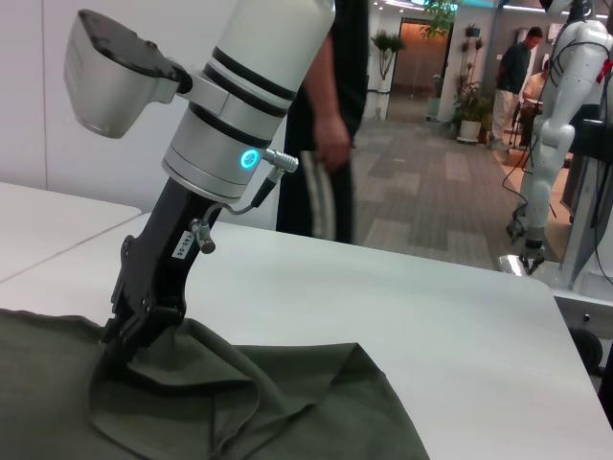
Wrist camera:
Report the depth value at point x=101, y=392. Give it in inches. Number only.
17.3
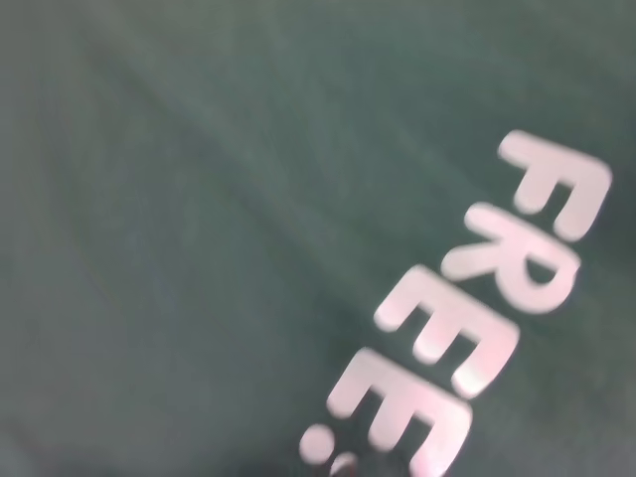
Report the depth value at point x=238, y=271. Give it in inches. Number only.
10.7
